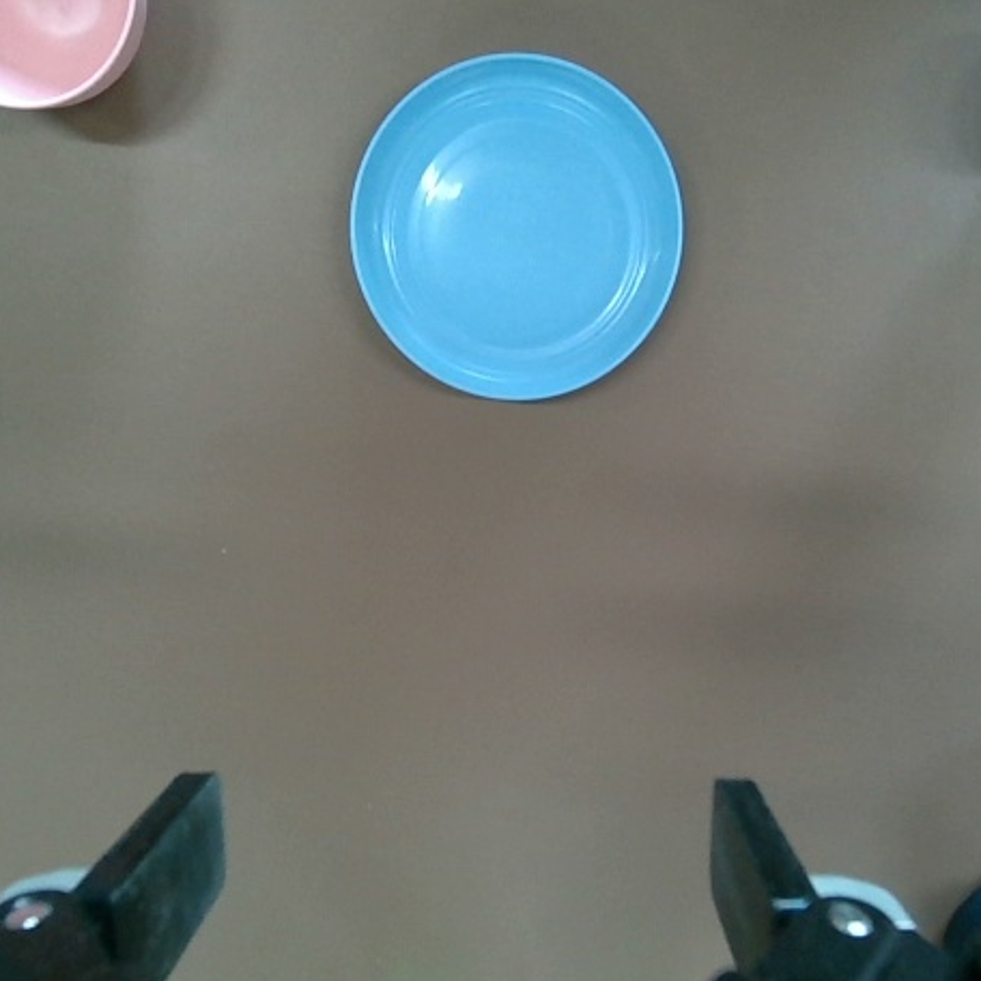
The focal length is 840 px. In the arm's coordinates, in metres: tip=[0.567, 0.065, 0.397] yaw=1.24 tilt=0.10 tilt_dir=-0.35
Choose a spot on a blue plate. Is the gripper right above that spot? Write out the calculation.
Blue plate: at (517, 203)
Spot straight below the gripper: (508, 454)
Offset right in the image: about 0.008 m
Offset up in the image: about 0.158 m
Image right, in the arm's axes = (cos(yaw), sin(yaw)) = (cos(1.24), sin(1.24)) = (0.325, 0.946)
Image up, in the arm's axes = (-sin(yaw), cos(yaw)) = (-0.946, 0.325)
Move = offset right * image right + offset up * image up = 0.008 * (0.325, 0.946) + 0.158 * (-0.946, 0.325) = (-0.147, 0.059) m
Goal = tip + move = (0.567, 0.065) + (-0.147, 0.059) = (0.420, 0.124) m
Distance to move = sqrt((-0.147)^2 + 0.059^2) = 0.158 m
Lined up (within 0.02 m)? 0.158 >= 0.02, so no
